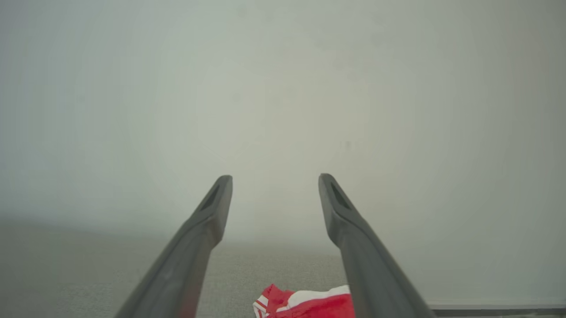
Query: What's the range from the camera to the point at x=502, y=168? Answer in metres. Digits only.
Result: 0.488
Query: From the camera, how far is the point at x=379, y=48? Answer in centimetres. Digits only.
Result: 41.4
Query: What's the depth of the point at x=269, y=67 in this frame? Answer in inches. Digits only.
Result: 16.9
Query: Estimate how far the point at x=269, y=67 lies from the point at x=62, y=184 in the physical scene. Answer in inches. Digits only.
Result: 22.7
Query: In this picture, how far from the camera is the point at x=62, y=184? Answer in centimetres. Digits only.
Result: 51.7
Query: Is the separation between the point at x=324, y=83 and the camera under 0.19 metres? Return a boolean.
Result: False
